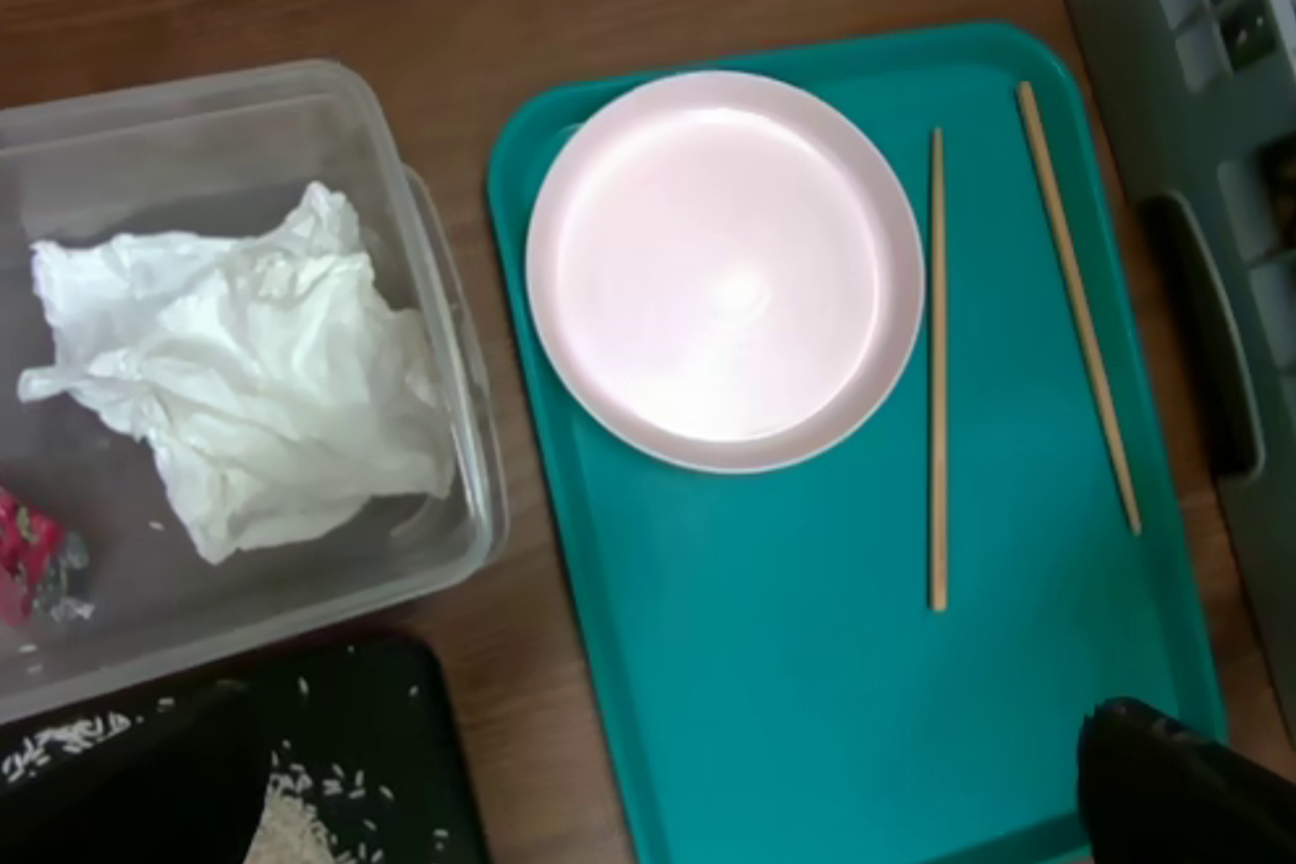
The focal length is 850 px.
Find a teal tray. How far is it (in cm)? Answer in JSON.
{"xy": [841, 729], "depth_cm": 40.8}
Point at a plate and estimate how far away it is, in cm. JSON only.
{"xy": [723, 255], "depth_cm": 40.9}
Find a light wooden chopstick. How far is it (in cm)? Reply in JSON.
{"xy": [1027, 95], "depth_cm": 44.2}
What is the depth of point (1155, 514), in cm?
43.7
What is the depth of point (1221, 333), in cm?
42.9
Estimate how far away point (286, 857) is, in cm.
36.2
